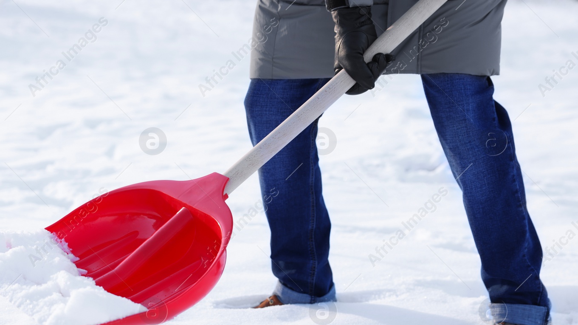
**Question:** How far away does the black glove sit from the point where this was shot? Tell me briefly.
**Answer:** The z-distance from the camera to the black glove is 170cm.

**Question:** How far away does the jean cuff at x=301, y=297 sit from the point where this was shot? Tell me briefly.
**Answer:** The z-distance from the camera to the jean cuff at x=301, y=297 is 202cm.

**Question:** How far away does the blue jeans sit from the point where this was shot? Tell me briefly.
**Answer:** The z-distance from the camera to the blue jeans is 175cm.

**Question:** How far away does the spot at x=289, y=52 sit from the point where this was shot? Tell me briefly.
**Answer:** The z-distance from the camera to the spot at x=289, y=52 is 187cm.

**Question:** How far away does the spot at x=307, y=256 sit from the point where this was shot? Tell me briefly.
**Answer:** The z-distance from the camera to the spot at x=307, y=256 is 201cm.

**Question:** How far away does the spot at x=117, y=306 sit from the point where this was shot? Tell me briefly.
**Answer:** The z-distance from the camera to the spot at x=117, y=306 is 151cm.

